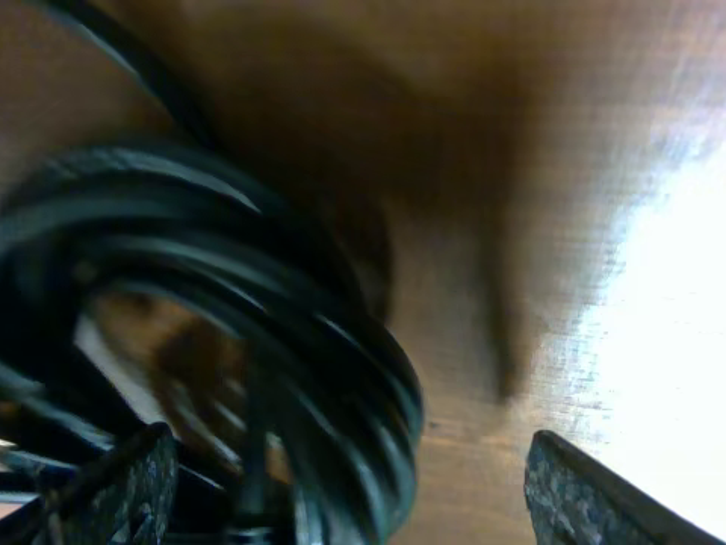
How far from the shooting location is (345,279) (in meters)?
0.084

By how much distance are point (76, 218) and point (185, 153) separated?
0.022 metres

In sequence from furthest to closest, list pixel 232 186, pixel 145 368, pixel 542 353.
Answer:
pixel 145 368 > pixel 542 353 > pixel 232 186

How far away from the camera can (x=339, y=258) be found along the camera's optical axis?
0.083 metres

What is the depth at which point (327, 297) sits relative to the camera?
0.076 metres

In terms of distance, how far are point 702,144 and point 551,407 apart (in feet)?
0.198

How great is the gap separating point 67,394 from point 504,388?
89 millimetres

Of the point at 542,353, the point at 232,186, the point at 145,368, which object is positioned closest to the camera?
the point at 232,186

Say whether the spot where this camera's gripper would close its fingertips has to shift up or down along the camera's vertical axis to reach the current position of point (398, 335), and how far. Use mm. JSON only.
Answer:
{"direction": "up", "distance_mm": 21}

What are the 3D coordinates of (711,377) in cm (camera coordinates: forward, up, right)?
(9.5, -2.0, 6.7)

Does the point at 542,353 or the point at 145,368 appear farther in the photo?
the point at 145,368

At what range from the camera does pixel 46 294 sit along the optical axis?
8.9 cm

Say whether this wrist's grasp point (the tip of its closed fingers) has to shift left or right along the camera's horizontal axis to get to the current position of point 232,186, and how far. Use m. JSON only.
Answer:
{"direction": "left", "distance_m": 0.019}

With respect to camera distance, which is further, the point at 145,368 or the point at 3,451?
the point at 145,368

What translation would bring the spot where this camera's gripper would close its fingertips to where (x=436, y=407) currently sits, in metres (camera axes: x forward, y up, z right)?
(0.022, 0.003, 0.019)

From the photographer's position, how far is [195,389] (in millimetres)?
123

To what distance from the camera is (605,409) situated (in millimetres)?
105

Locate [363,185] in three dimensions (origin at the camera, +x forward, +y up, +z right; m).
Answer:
(0.091, 0.016, 0.000)

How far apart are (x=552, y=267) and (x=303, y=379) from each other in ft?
0.164

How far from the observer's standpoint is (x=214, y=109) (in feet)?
0.296

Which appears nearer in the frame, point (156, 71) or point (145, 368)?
point (156, 71)

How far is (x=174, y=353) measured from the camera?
11.7cm

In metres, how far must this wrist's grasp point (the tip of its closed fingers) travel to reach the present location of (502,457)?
0.045

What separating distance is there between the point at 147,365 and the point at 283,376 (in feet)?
0.211

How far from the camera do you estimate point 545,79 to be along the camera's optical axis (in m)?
0.075

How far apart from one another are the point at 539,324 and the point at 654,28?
0.177ft

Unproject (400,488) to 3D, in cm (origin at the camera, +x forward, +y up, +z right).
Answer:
(8.5, -3.7, 0.6)
